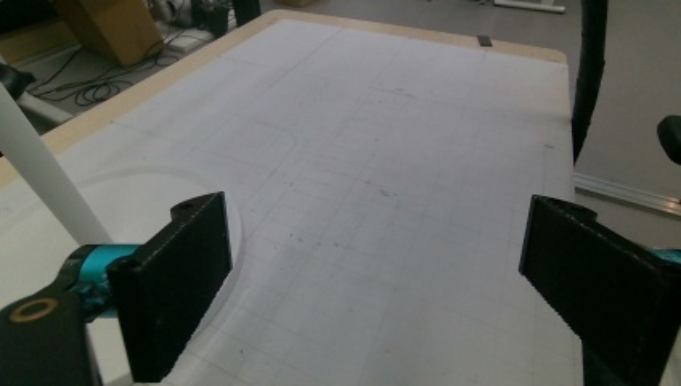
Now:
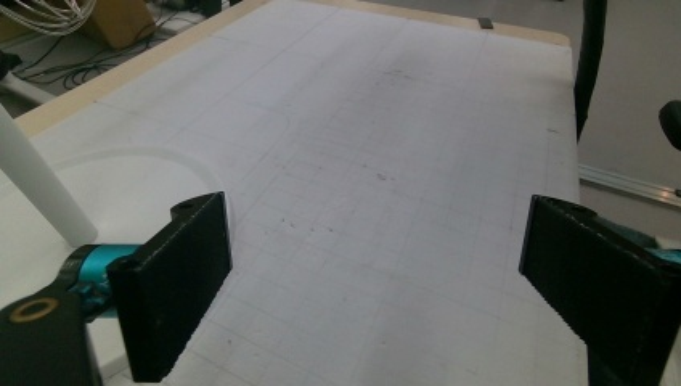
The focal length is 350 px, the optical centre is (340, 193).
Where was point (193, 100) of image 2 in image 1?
[204, 120]
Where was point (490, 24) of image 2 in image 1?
[489, 42]
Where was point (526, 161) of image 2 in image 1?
[523, 176]
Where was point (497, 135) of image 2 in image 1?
[495, 152]
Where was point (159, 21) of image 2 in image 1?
[167, 39]
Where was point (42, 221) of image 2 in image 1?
[65, 237]
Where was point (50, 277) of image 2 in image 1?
hidden
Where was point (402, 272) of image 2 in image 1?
[405, 285]
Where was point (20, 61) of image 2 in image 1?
[33, 79]
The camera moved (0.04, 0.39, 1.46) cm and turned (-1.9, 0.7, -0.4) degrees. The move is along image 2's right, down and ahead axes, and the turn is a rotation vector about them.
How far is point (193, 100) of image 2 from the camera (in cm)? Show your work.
In image 1: (204, 120)
Lens distortion: small
With the camera's turn undone = (204, 120) rotated by (1.9, -0.7, 0.4) degrees = (199, 106)
Parallax in x = 199 − 193 = 6 px, too small to triangulate
Estimated depth ≈ 40.2 cm
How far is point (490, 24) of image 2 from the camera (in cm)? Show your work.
In image 1: (489, 42)
Lens distortion: small
With the camera's turn undone = (489, 42) rotated by (1.9, -0.7, 0.4) degrees = (487, 30)
Parallax in y = 30 − 24 = 6 px, too small to triangulate
Estimated depth ≈ 58.0 cm
